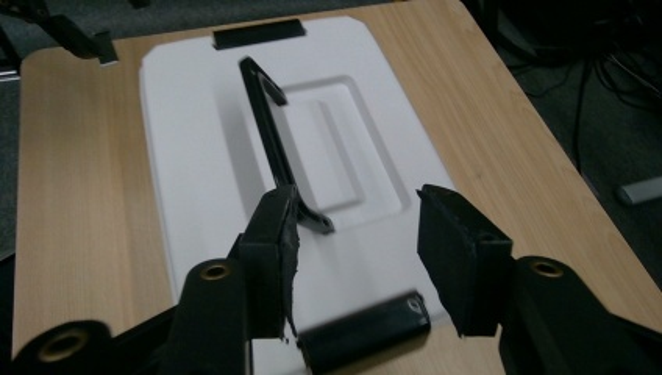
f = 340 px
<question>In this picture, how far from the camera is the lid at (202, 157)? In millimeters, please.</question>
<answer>206 mm</answer>
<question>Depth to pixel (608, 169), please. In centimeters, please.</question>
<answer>119.2 cm</answer>
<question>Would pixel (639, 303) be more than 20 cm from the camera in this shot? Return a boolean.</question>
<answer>True</answer>
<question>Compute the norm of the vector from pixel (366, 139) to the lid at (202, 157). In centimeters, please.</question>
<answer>10.4 cm</answer>
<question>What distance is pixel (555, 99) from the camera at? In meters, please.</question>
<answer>1.313 m</answer>
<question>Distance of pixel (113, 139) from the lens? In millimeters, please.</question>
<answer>369 mm</answer>
